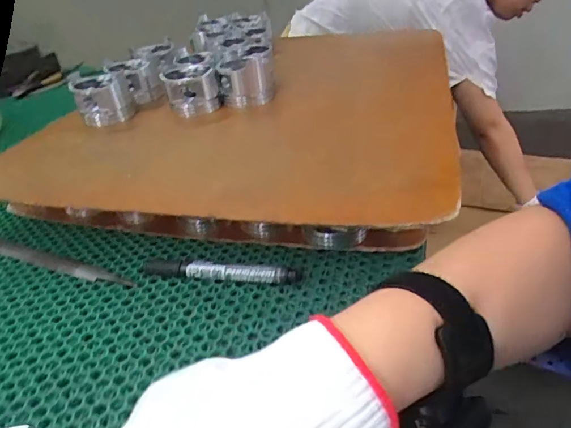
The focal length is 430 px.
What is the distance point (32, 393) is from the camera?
0.313 m

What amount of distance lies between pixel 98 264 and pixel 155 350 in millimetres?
137

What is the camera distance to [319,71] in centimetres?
92.8

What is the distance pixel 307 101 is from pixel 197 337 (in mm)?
790

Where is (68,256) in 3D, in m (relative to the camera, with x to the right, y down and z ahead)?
(-0.224, 0.044, 0.444)

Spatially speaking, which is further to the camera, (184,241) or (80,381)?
(184,241)

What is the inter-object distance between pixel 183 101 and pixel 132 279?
0.246m

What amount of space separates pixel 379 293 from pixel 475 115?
40.82 inches

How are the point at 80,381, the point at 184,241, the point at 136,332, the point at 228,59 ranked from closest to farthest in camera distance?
the point at 80,381
the point at 136,332
the point at 184,241
the point at 228,59

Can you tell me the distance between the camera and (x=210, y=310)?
1.193ft

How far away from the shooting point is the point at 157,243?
0.448 m

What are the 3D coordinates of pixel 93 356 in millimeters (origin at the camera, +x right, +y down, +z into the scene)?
(-150, 111, 335)

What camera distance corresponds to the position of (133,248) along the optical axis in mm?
445

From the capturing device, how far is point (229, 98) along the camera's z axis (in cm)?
55.6

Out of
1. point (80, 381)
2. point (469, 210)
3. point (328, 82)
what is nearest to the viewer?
point (80, 381)

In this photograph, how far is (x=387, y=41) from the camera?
0.807 m

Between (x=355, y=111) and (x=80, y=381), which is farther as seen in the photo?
(x=355, y=111)

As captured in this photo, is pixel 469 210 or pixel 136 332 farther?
pixel 469 210

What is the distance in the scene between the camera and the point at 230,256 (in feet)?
1.375

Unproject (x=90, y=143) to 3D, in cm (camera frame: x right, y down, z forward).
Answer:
(-23.9, -8.7, 52.7)

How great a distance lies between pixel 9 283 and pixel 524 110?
195.8cm

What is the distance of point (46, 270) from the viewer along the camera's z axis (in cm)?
42.6

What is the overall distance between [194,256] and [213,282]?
0.155ft
